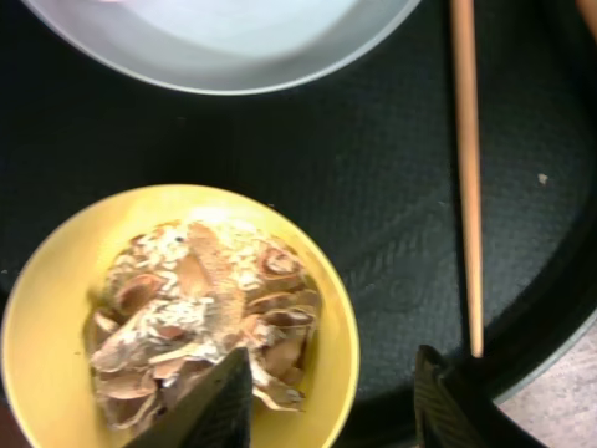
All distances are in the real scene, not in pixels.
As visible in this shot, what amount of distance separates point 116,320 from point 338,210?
103 millimetres

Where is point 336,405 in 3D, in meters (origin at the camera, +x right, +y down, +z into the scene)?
(0.014, 0.065, 0.144)

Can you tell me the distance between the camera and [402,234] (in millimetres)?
182

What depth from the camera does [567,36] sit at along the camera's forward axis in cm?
16.8

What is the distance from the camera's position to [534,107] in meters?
0.173

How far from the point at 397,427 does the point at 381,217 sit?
0.320 ft

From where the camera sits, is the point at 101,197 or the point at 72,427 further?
the point at 101,197

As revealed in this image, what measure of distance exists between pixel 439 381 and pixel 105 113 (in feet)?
0.566

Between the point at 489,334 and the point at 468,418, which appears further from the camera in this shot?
the point at 489,334

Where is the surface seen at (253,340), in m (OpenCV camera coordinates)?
(-0.018, 0.048, 0.169)

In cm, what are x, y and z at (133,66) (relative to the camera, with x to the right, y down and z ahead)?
(-6.3, -6.1, 16.3)

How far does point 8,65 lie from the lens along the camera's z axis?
0.181 meters

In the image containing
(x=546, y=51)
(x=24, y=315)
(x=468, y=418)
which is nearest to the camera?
(x=468, y=418)

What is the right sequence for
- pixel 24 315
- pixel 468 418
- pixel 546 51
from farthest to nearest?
pixel 546 51 → pixel 24 315 → pixel 468 418

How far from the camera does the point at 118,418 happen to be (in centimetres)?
16.2

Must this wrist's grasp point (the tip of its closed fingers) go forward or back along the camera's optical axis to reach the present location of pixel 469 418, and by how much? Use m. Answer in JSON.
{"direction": "back", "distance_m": 0.036}

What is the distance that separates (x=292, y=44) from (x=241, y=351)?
0.132 m

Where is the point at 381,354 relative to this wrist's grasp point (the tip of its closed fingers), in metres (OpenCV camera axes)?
(0.031, 0.028, 0.094)

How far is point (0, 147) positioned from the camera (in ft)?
0.609

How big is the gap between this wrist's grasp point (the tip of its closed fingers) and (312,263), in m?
0.071

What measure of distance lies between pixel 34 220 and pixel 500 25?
22.3cm

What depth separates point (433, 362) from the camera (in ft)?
0.260

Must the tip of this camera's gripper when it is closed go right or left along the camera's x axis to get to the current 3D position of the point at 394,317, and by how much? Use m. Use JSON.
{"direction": "right", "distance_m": 0.037}

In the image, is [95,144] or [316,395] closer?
[316,395]

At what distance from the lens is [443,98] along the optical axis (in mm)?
174

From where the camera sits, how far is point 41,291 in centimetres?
14.7

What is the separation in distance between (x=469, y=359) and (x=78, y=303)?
0.171 m
